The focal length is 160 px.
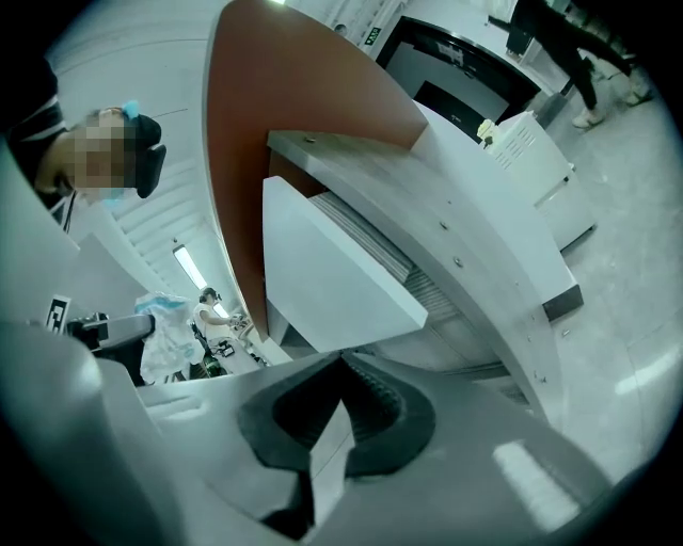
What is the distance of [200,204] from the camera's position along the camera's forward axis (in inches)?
69.36

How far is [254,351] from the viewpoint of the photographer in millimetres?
1483

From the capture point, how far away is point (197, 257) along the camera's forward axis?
228.8 centimetres

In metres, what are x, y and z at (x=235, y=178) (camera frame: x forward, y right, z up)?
(0.101, -0.082, 0.072)

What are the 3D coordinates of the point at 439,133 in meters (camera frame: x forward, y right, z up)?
(0.282, 0.235, 0.332)

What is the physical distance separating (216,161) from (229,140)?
1.7cm

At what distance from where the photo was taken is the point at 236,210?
12.4 centimetres

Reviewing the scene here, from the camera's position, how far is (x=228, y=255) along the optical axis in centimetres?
15.4

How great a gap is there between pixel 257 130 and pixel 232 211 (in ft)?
0.230

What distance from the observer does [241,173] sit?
0.334 ft

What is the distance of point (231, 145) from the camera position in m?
0.079

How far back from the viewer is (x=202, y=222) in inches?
77.86

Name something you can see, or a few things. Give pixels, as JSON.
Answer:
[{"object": "white drawer", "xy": [332, 266]}]

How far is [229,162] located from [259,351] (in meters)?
1.813
